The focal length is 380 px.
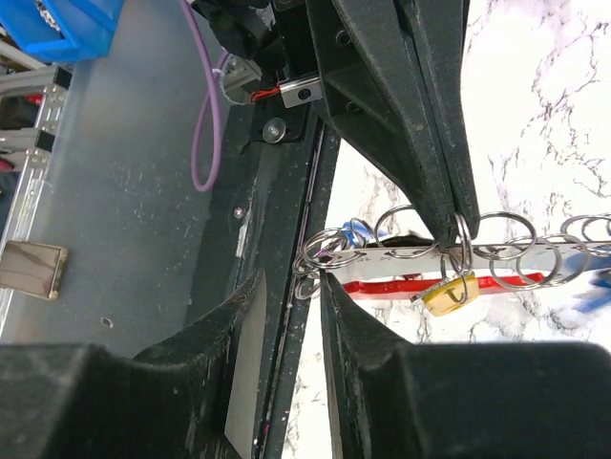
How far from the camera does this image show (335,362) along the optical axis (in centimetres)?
7.7

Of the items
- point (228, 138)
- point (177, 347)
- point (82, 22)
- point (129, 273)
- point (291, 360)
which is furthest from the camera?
point (82, 22)

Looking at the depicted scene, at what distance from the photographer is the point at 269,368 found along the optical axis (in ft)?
1.24

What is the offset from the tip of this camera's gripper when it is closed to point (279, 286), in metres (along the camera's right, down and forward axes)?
(-0.024, 0.037, 0.241)

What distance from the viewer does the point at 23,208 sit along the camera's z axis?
0.64m

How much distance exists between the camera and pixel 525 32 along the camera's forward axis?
0.33 meters

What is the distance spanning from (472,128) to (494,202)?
0.07 m

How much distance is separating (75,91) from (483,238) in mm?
687

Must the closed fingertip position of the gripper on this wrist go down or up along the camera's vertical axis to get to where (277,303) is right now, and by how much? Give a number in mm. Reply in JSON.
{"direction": "down", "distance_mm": 55}

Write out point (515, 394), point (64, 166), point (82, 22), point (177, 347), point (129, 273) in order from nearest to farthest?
point (515, 394) < point (177, 347) < point (129, 273) < point (82, 22) < point (64, 166)

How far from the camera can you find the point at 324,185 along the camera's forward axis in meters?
0.39

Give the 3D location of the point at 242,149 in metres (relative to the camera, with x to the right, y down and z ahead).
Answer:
(-0.076, -0.096, 0.441)

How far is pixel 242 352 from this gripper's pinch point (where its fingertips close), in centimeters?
5.7

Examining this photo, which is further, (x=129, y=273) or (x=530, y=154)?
(x=129, y=273)

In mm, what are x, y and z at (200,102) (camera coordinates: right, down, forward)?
(-143, -170, 495)

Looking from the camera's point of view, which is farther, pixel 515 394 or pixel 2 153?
pixel 2 153

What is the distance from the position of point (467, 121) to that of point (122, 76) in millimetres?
526

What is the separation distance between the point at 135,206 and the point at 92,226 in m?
0.09

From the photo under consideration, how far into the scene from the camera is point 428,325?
12.44 inches

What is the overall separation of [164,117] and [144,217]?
0.472ft

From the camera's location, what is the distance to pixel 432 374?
0.03 meters

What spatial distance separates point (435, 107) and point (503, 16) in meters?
0.31

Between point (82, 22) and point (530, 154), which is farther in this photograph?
point (82, 22)

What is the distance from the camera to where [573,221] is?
0.914ft

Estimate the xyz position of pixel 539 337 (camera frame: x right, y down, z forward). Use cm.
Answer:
(17.4, 7.9, 27.9)

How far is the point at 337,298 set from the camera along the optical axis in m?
0.11

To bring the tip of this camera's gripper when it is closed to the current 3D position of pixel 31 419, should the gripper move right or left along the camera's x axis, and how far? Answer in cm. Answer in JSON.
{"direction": "left", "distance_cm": 1.7}
